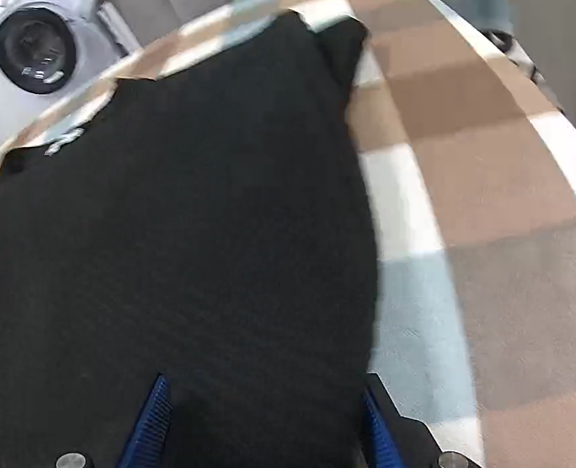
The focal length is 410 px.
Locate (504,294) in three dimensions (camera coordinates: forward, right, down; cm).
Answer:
(12.5, 7.5, 1.9)

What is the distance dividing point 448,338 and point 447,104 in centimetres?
12.6

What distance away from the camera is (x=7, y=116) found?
6.143ft

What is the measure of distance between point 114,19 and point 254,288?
5.774 ft

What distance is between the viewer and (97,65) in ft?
5.619

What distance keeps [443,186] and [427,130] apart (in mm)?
39

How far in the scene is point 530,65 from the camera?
2.864 ft

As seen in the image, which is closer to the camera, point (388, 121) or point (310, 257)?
point (310, 257)

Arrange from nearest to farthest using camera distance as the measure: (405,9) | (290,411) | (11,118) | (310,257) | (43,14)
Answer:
(290,411) < (310,257) < (405,9) < (43,14) < (11,118)

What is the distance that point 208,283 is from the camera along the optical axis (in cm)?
15.4

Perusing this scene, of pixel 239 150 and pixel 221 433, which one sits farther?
pixel 239 150

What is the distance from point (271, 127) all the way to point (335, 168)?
44 millimetres

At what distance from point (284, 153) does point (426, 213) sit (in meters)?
0.069

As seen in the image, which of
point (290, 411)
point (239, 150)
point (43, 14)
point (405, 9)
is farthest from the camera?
point (43, 14)

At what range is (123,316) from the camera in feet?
0.522

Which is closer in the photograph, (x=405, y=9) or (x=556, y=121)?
(x=556, y=121)

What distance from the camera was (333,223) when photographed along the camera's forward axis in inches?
6.16

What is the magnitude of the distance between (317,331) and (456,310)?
0.159 ft

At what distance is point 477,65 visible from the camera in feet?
0.674

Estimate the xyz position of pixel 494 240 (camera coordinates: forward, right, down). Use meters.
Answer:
(0.139, 0.077, 0.000)

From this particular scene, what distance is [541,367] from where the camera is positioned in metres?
0.105

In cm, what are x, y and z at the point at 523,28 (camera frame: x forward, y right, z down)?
(67.4, 49.5, -44.5)

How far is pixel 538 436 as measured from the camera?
0.303 ft
